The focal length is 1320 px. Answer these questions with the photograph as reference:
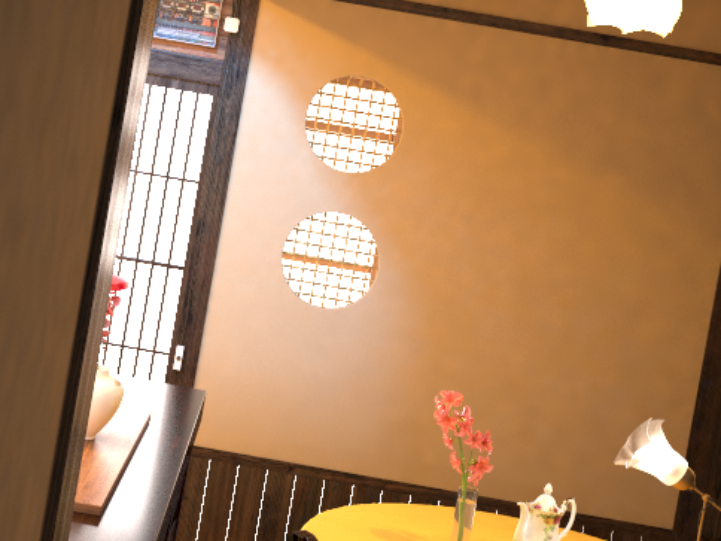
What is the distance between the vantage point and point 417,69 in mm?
5683

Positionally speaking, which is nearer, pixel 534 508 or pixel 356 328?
pixel 534 508

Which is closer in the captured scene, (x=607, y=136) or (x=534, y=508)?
(x=534, y=508)

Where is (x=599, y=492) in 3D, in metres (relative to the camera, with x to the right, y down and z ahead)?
(1.02, 0.95, 5.87)

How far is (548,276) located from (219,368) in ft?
4.84

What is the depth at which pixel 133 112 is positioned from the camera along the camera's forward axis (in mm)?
1809

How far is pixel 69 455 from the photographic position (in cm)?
177

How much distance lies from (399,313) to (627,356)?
3.27ft

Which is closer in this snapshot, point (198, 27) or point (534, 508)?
point (534, 508)

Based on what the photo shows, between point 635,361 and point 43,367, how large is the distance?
4.61 m

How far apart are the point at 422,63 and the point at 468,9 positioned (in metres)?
0.30

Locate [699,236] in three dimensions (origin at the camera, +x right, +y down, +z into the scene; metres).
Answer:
(1.45, -0.15, 5.81)

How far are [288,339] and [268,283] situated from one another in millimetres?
254

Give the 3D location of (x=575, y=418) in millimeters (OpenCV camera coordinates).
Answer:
(922, 632, 5843)

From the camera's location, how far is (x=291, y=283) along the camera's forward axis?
1649cm

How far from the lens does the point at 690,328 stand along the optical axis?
19.2 feet

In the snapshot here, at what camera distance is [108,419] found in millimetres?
3090

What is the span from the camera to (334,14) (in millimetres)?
5642

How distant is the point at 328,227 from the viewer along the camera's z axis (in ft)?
54.1

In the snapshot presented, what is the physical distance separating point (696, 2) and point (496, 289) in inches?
58.9

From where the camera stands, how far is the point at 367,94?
54.2ft
